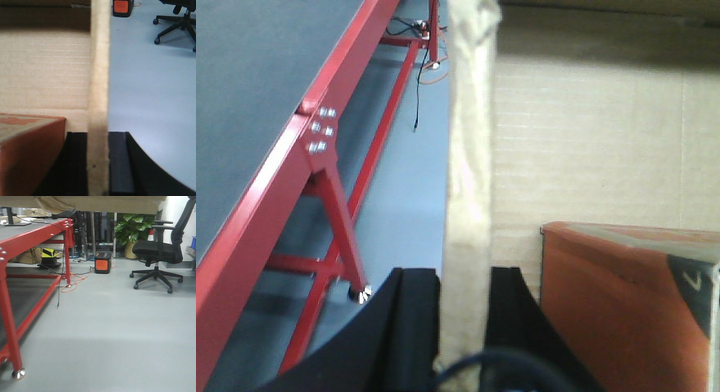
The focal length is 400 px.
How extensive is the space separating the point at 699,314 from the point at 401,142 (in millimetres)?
1124

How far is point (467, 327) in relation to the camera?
0.264ft

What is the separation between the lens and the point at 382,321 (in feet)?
0.279

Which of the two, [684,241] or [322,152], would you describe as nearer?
[684,241]

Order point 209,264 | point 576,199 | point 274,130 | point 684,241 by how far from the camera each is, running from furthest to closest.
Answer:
point 274,130 > point 209,264 > point 576,199 > point 684,241

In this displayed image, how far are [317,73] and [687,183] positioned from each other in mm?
659

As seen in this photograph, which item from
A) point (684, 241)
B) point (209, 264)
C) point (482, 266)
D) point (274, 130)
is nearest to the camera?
point (482, 266)

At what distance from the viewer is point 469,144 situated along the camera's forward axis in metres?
0.085

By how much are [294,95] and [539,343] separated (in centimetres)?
71.9

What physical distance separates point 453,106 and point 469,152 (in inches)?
0.43

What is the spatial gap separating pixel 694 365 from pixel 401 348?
0.401ft

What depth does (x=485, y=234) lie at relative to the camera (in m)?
0.083

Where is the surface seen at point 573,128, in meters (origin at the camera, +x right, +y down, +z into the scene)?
(0.083, -0.034, 0.270)

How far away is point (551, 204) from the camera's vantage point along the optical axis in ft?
0.867

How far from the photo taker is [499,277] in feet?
0.337

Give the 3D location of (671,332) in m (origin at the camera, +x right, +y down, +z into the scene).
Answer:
(0.085, 0.059, 0.156)

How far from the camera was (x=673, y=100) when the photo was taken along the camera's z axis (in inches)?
10.92

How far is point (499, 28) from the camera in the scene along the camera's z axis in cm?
27.5

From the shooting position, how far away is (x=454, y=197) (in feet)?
0.278

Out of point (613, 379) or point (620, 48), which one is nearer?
point (613, 379)

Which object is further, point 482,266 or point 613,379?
point 613,379

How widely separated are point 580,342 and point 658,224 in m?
0.091

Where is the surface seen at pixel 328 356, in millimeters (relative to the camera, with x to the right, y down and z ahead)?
(-21, 32, 72)
